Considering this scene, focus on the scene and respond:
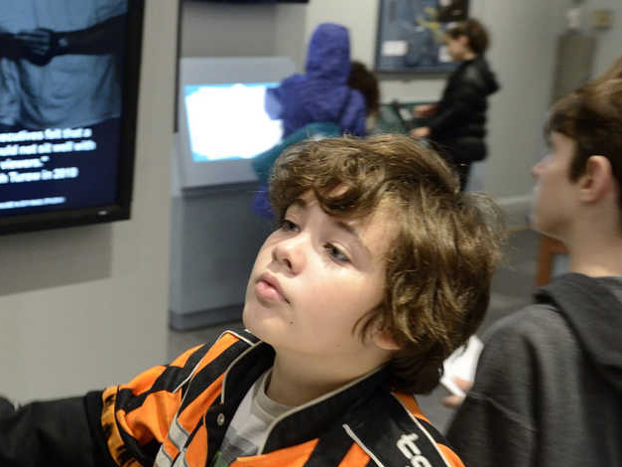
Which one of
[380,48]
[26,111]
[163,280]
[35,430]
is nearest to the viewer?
[35,430]

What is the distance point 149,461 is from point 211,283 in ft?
11.6

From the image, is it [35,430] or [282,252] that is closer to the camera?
[282,252]

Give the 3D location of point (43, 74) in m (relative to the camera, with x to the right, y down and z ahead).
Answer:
(-0.61, -0.36, 2.14)

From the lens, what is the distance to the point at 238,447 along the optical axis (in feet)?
3.50

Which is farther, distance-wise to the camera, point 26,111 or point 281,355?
point 26,111

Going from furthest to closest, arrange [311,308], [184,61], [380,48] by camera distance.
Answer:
[380,48] > [184,61] > [311,308]

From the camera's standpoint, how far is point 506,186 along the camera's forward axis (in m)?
7.65

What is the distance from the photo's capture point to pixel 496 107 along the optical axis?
749 cm

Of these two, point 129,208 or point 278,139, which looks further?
point 278,139

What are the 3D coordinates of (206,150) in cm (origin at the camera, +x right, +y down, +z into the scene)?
(-52, -41, 473)

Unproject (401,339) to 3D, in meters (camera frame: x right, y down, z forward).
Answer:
(0.09, 0.11, 1.03)

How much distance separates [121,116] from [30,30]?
305mm

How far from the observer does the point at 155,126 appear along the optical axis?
2.44 meters

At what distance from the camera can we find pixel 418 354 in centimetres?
107

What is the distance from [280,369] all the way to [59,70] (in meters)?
1.31

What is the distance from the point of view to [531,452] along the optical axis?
4.21 feet

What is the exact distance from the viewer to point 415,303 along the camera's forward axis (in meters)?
1.02

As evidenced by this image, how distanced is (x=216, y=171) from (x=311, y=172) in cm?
370

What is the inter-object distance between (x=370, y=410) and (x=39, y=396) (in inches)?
60.1

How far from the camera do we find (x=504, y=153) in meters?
7.60

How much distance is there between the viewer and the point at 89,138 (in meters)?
2.25

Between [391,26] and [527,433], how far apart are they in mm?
5425
